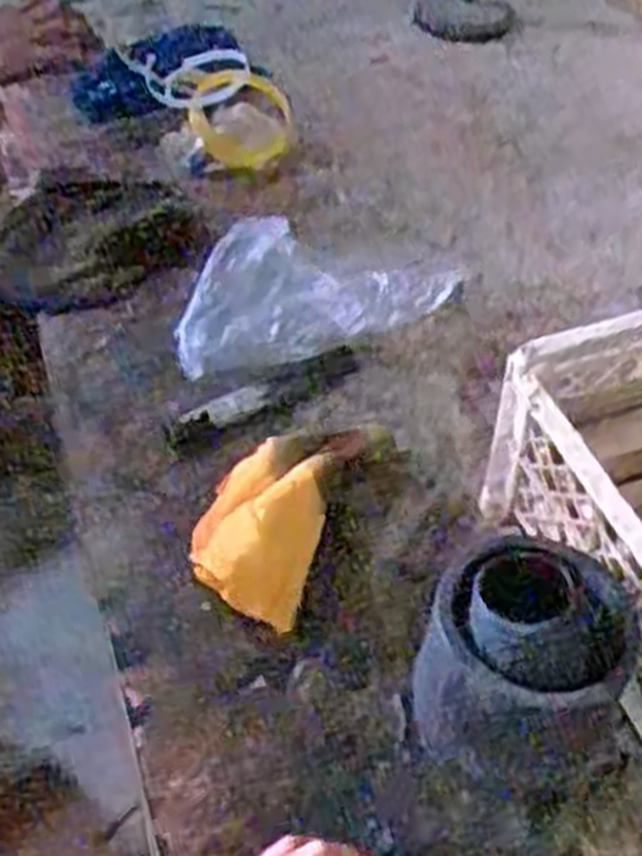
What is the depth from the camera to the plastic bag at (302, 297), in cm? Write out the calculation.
Edge pixels: (176, 322), (464, 274)
Real size across the view ≈ 22.3 cm
Size in the image = √((464 − 176)² + (322 − 274)²) = 292 px
Focal length ≈ 1090 px
Depth = focal length × real size / size in the image = 1090 × 22.3 / 292 = 83.2 cm
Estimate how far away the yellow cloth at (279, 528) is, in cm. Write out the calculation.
Edge pixels: (374, 423), (264, 625)
Real size across the view ≈ 14.8 cm
Size in the image = √((374 − 264)² + (625 − 423)²) = 230 px
Depth = focal length × real size / size in the image = 1090 × 14.8 / 230 = 70.1 cm
